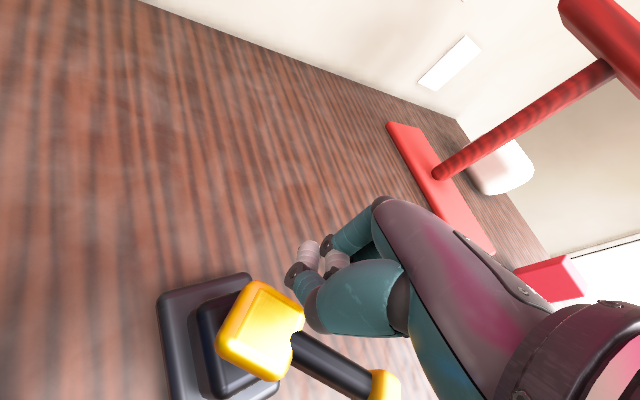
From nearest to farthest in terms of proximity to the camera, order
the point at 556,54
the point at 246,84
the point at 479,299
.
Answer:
the point at 479,299, the point at 246,84, the point at 556,54

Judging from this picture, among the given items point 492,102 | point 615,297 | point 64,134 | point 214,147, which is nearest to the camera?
point 64,134

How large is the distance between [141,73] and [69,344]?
331 millimetres

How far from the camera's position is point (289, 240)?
1.193ft

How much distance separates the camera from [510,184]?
0.838m

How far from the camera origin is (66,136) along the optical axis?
26.9 centimetres

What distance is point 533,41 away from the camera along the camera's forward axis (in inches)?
37.18

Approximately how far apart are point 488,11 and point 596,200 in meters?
1.485

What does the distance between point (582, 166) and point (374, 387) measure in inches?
81.91

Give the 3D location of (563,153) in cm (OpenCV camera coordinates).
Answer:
(150.8, -28.8, 161.9)

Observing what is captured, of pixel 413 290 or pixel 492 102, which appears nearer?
pixel 413 290

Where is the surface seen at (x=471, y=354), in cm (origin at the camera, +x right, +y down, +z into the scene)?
(3.7, 3.8, 6.4)

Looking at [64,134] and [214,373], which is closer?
[214,373]

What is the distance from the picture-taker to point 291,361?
6.93 inches

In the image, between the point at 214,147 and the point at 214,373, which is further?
the point at 214,147

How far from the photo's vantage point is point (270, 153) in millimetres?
427

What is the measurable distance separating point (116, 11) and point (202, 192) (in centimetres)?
31.9

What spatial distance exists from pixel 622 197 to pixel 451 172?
1.567 meters

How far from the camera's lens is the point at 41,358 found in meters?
0.189

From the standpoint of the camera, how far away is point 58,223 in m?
0.231

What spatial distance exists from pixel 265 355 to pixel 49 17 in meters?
0.468

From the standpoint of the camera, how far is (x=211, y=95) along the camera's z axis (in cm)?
41.5

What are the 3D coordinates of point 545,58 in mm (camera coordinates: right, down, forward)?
(935, -587, 1084)
